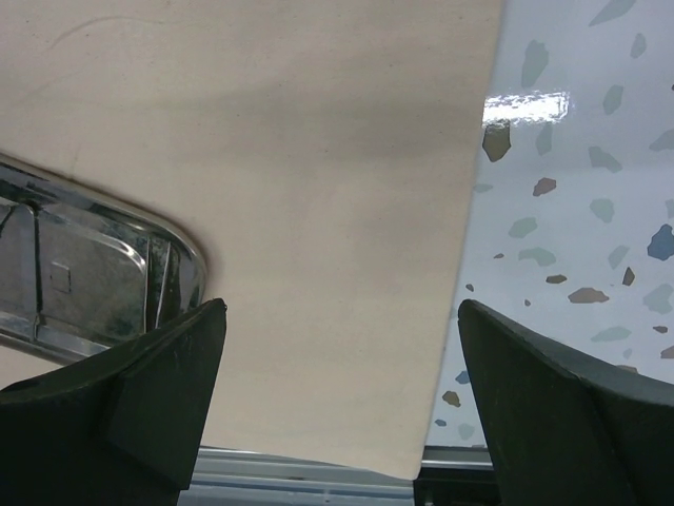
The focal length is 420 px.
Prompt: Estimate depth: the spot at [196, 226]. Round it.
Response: The spot at [196, 226] appears at a camera distance of 9 in.

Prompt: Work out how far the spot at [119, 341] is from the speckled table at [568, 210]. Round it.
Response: Going straight from the spot at [119, 341] to the speckled table at [568, 210] covers 12 in.

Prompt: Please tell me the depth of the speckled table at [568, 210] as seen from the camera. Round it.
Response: In this image, the depth of the speckled table at [568, 210] is roughly 8 in.

